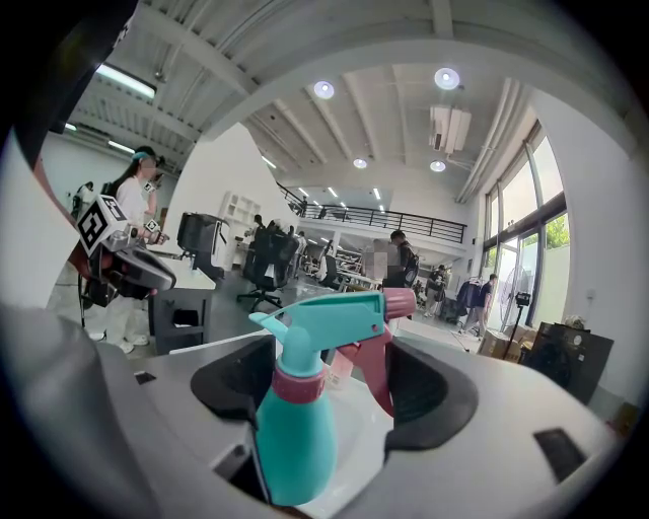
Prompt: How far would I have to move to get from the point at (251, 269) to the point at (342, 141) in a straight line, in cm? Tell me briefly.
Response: A straight line from the point at (251, 269) to the point at (342, 141) would be 747.8cm long.

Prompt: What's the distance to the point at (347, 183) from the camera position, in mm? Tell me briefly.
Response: The distance from the camera to the point at (347, 183) is 7678mm.

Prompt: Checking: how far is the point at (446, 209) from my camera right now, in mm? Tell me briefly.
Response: From the viewpoint of this photo, the point at (446, 209) is 5666mm away.

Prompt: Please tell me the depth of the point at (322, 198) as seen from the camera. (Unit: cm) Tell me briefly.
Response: Seen from the camera, the point at (322, 198) lies at a depth of 885.5cm.

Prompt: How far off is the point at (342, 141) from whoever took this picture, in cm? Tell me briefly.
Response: In camera coordinates, the point at (342, 141) has a depth of 630.2cm.

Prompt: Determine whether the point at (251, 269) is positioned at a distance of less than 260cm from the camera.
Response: yes

